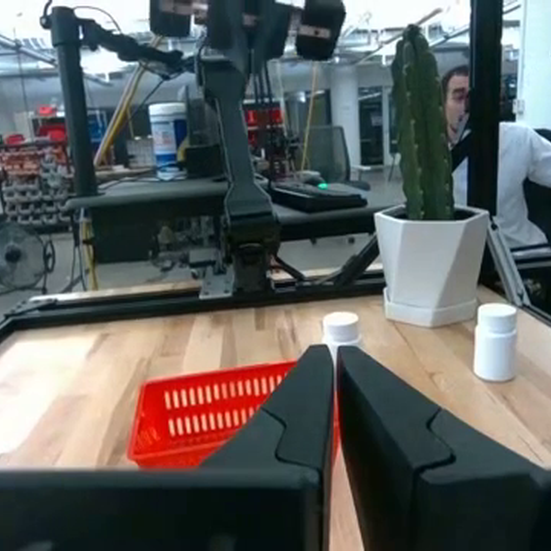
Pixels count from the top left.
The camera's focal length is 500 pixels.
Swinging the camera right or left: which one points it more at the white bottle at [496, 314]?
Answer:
right
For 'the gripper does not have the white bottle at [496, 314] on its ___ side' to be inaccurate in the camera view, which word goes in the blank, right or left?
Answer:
right
